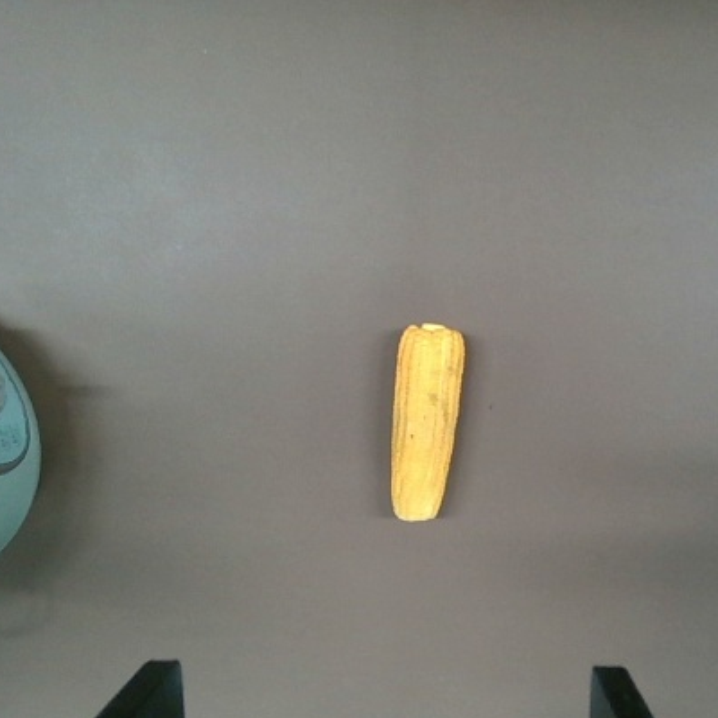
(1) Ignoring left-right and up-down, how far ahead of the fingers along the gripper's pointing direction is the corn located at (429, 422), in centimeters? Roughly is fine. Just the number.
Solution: 37
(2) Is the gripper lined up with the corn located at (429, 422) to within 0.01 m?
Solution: no
